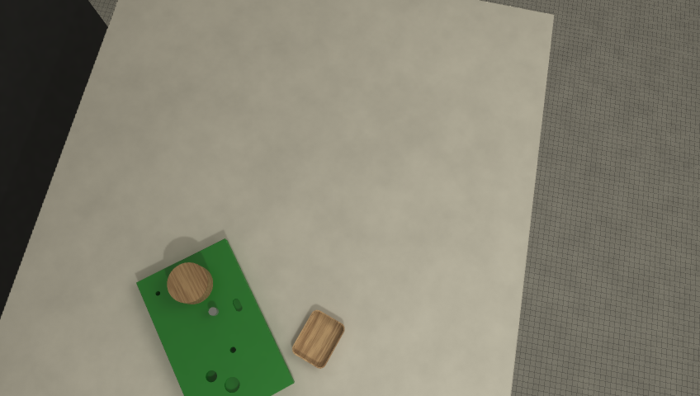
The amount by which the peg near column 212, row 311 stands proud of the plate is 0.5 inches.
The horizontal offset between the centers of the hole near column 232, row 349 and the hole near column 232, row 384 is 1.7 inches.
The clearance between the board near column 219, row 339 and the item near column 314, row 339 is 0.6 inches.
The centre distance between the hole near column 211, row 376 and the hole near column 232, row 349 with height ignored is 1.7 inches.
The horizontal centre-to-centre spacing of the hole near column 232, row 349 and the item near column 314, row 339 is 4.5 inches.
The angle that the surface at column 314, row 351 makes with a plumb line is 90°.
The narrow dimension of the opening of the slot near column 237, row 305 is 0.4 inches.
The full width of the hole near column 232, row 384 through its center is 0.8 inches.
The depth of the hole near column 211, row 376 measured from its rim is 0.4 inches.
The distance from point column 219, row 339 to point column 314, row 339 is 5.0 inches.
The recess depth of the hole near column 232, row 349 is 0.4 inches.
